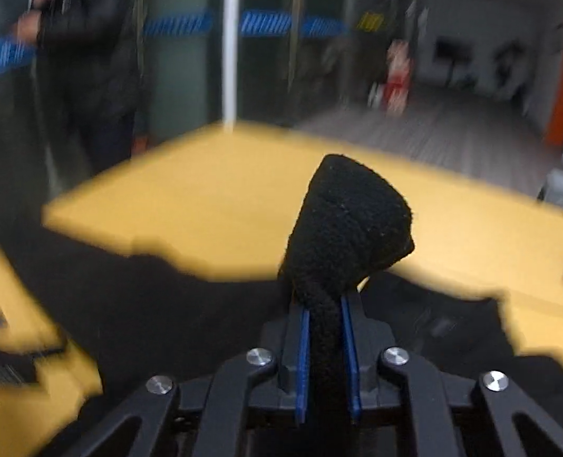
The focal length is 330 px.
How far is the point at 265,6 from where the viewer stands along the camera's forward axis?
253.8 cm

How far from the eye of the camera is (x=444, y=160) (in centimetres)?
293.2

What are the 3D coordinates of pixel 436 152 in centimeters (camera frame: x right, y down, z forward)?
(164.5, -80.3, 310.1)

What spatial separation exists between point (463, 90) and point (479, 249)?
7.163 m

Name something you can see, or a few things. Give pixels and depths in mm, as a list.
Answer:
- sleeve cuff (350, 230): 105 mm

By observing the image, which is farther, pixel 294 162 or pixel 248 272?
pixel 294 162

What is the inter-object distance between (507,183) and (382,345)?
3.355m

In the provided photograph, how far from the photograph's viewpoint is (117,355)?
0.861 ft

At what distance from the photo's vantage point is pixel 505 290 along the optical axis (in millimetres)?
398

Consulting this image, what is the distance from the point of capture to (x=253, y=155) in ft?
2.501

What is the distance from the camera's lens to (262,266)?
44.3 cm

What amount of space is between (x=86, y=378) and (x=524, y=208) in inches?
34.18

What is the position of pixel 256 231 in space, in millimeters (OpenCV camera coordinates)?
(-40, 5, 512)

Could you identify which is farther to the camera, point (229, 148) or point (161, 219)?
point (229, 148)

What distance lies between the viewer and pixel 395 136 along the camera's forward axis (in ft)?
11.380

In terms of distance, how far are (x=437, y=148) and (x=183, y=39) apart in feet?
9.384

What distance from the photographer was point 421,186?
0.667m

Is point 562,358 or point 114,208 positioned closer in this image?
point 562,358
